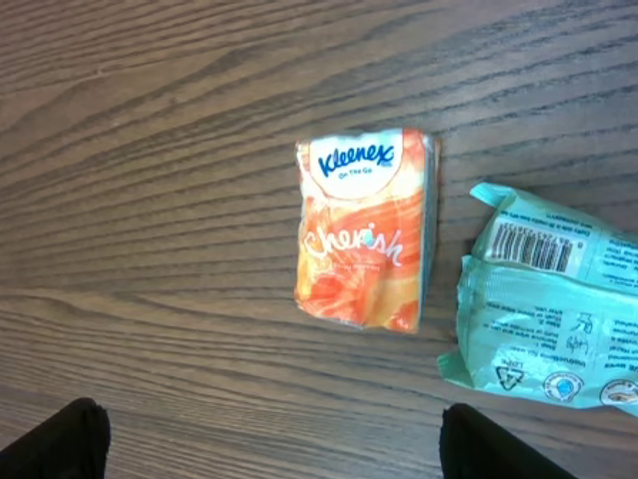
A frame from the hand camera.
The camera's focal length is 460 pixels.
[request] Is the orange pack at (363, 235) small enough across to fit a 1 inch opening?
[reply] No
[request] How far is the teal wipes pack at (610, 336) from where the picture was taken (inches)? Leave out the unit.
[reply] 6.0
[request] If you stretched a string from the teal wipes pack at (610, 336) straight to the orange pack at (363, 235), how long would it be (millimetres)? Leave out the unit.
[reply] 88
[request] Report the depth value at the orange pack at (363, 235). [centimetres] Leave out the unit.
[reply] 17.6
